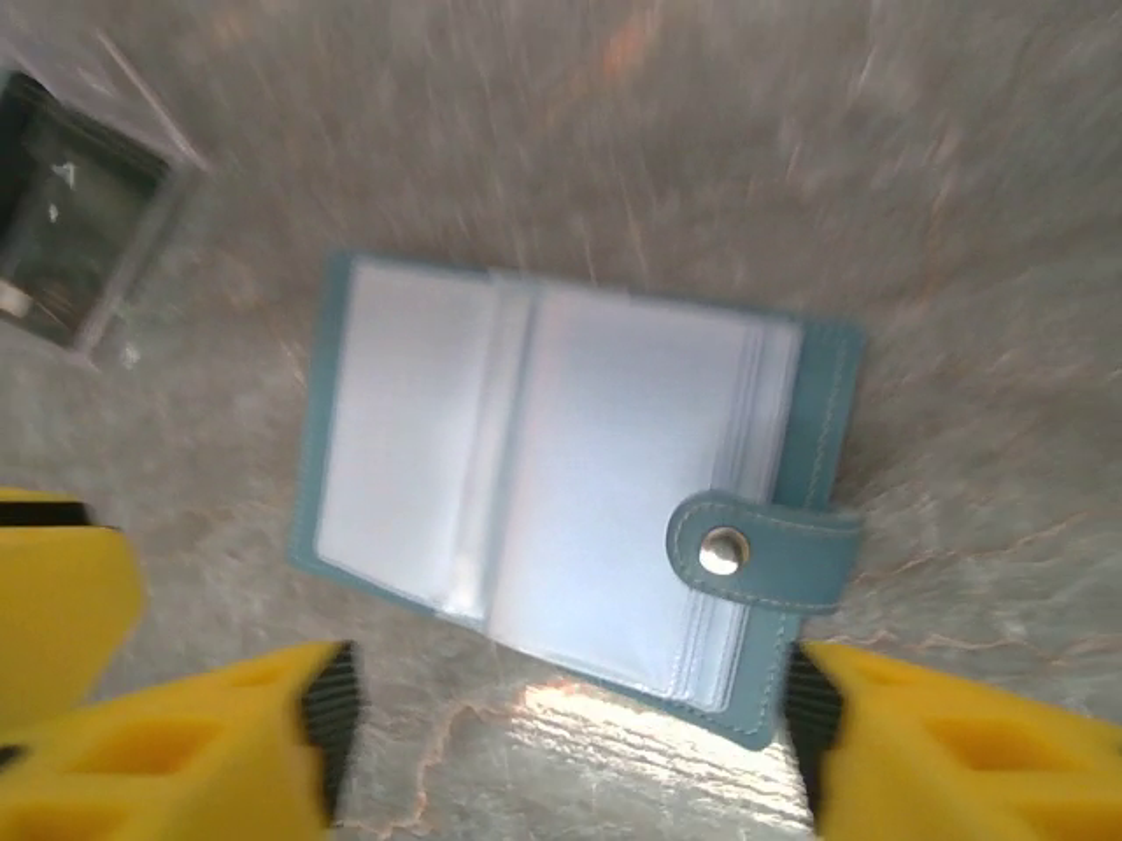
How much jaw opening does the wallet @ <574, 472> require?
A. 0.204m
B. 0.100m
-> B.
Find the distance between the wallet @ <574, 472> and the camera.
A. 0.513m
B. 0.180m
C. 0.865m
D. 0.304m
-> B.
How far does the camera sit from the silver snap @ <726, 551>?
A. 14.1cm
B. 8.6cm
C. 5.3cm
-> A.
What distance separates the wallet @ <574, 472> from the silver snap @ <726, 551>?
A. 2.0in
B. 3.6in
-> A.
